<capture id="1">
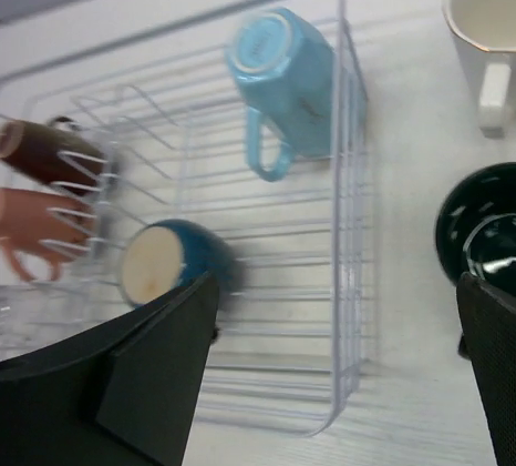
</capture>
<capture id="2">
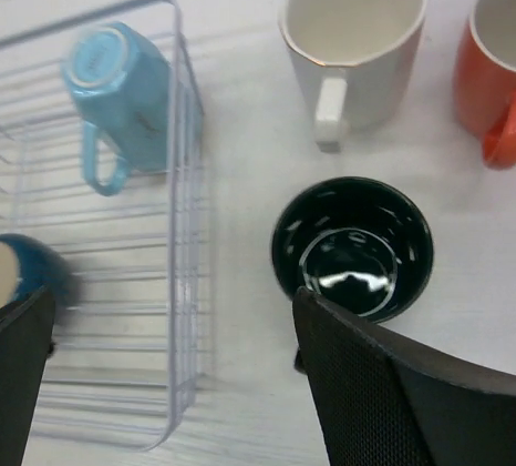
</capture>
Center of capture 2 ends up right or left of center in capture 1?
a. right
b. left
a.
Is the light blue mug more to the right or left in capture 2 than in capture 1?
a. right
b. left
b.
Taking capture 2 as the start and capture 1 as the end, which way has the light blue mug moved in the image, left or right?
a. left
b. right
b.
